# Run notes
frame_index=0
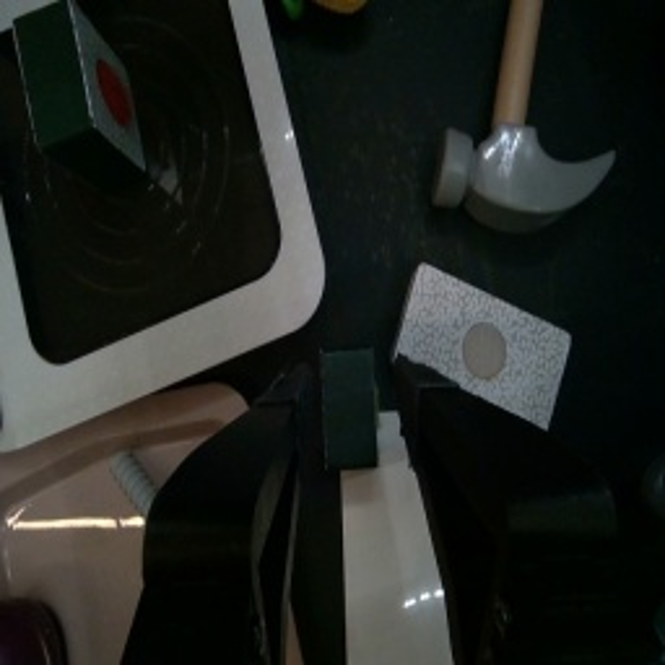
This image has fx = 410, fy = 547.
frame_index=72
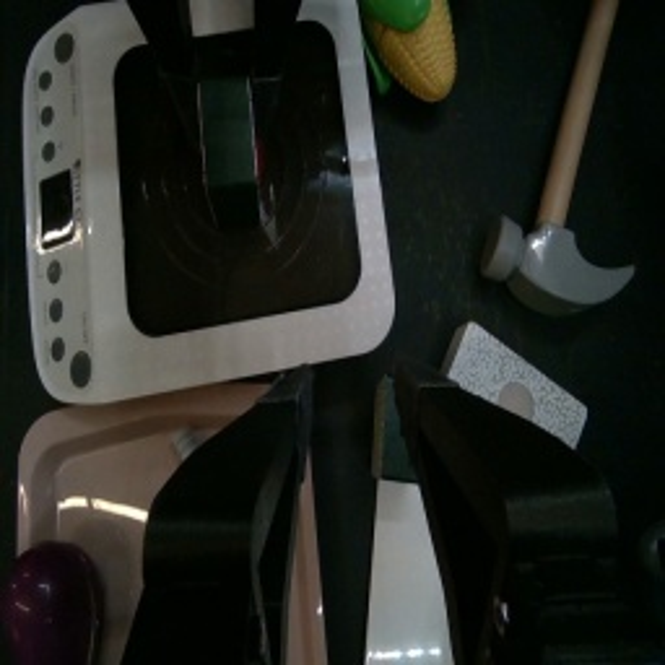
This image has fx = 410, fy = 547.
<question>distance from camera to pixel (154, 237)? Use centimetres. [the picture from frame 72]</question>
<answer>22.7 cm</answer>
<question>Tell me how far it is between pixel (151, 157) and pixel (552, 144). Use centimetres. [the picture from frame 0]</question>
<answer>20.6 cm</answer>
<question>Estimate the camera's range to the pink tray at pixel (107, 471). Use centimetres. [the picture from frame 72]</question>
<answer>23.4 cm</answer>
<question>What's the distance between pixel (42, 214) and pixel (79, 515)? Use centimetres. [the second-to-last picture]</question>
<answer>11.9 cm</answer>
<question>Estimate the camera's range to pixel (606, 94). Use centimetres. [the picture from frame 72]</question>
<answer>27.3 cm</answer>
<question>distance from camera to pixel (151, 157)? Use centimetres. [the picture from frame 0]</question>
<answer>20.3 cm</answer>
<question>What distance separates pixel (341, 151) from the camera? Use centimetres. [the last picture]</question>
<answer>23.5 cm</answer>
